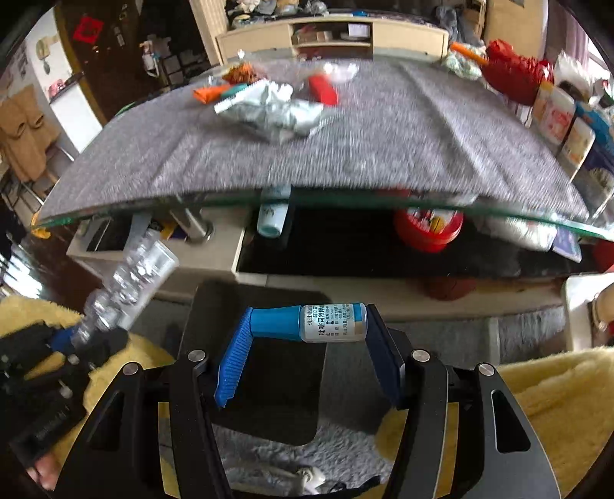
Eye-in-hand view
Prompt: Which one is more distant from the lens: the white bottle at pixel (273, 215) or the red tin at pixel (430, 227)?
Response: the white bottle

Prompt: In this picture, how far from the camera is the orange wrapper at pixel (209, 93)? No need to be exact.
Response: 0.28 meters

Prompt: Which of the two, the dark bin at pixel (276, 369) or the crumpled silver wrapper at pixel (273, 109), is further from the camera?
Response: the dark bin

Prompt: Is the distance from the camera to the blue cap at pixel (276, 323) smaller than the distance from the camera to the grey table at pixel (365, 154)?
Response: yes

